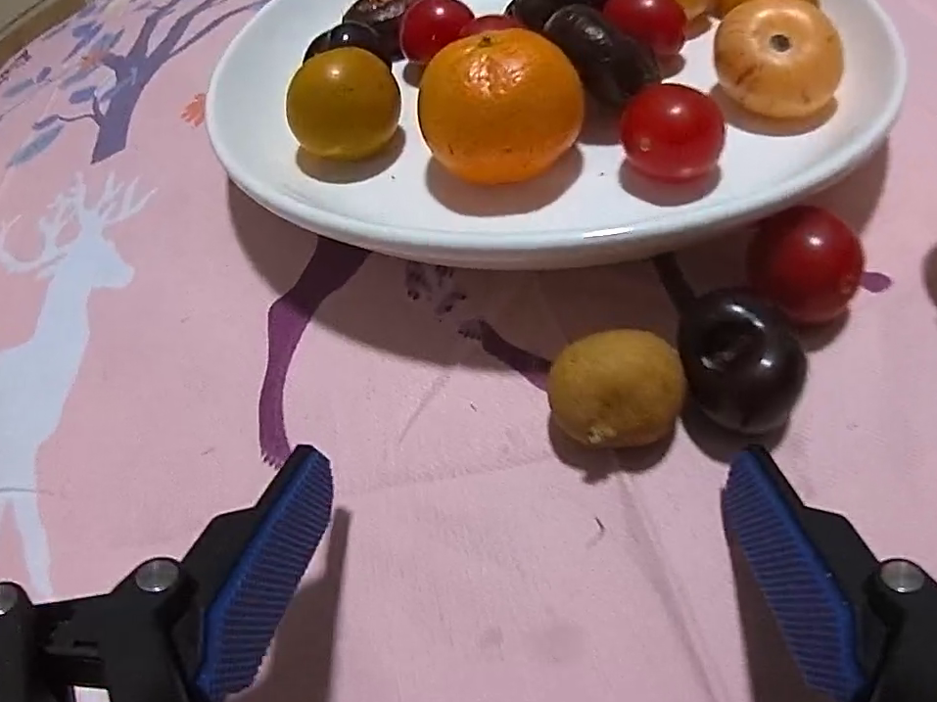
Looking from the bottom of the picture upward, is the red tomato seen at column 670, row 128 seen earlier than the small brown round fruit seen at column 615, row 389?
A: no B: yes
A
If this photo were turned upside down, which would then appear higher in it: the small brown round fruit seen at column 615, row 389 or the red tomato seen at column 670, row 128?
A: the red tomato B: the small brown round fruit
B
